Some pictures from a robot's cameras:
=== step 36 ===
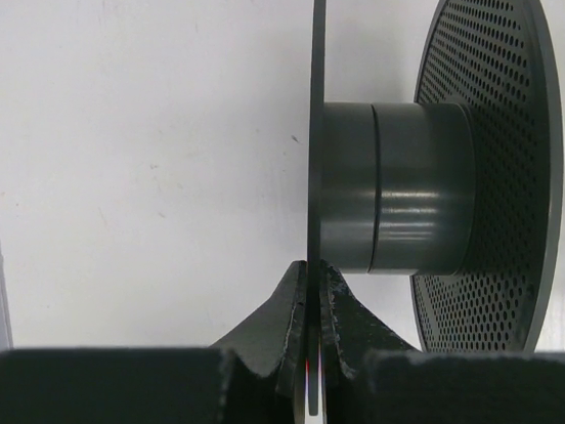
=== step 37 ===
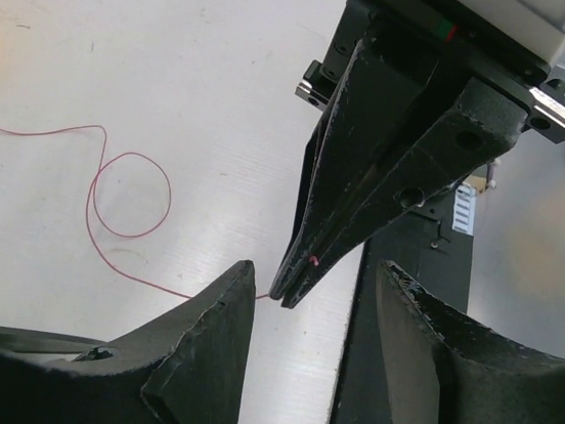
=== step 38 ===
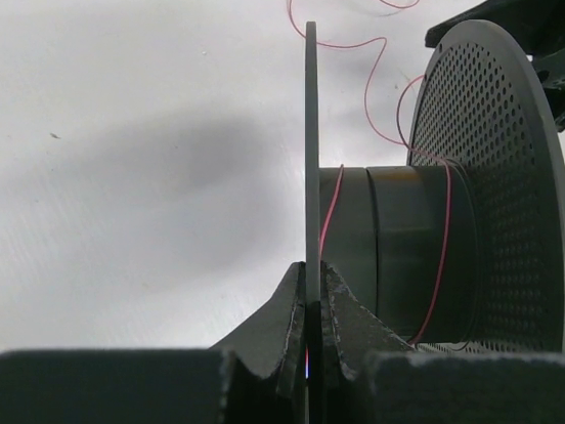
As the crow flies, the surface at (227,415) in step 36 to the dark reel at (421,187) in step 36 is 14.2 cm.
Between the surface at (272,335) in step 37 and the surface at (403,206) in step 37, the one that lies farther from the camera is the surface at (272,335) in step 37.
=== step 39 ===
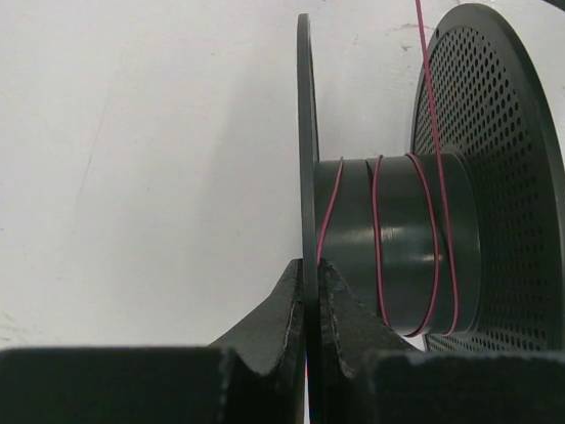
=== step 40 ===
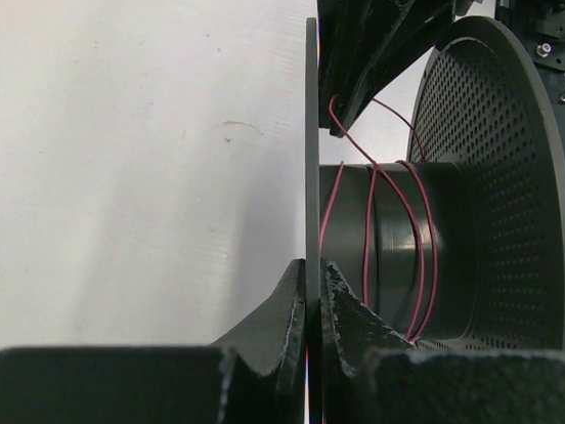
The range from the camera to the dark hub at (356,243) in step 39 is 16.2 cm.
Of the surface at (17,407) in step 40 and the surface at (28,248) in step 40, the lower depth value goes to the surface at (17,407) in step 40.
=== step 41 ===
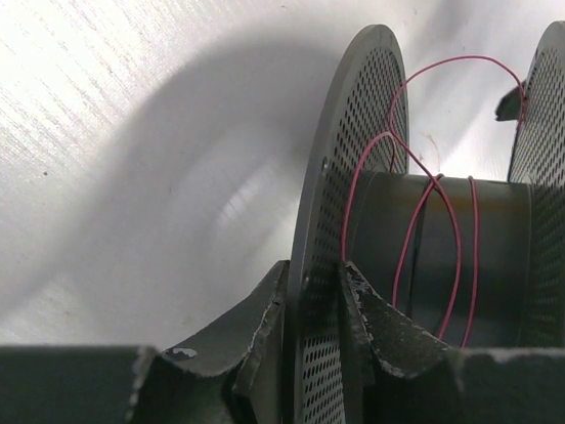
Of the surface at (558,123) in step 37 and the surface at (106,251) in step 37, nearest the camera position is the surface at (558,123) in step 37.
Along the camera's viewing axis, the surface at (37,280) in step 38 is 35.8 cm out.
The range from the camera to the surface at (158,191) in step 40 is 36.6 cm.
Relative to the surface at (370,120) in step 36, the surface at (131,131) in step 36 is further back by 22.7 cm.
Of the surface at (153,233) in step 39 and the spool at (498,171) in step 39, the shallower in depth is the spool at (498,171) in step 39.
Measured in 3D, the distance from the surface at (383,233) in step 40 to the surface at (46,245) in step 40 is 28.2 cm.
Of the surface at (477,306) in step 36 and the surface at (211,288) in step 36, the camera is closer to the surface at (477,306) in step 36.
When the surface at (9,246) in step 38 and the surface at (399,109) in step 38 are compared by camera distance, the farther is the surface at (399,109) in step 38.
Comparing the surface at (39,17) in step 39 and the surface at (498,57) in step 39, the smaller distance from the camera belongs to the surface at (498,57) in step 39.
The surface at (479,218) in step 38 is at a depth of 15.6 cm.
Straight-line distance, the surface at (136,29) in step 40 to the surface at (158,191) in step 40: 14.6 cm.
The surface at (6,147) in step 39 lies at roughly 39.1 cm from the camera.
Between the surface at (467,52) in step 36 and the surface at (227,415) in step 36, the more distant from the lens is the surface at (467,52) in step 36.
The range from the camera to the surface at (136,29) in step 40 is 39.5 cm.
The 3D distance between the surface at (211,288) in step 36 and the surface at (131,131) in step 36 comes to 15.2 cm.
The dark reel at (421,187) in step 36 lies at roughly 16.1 cm from the camera.
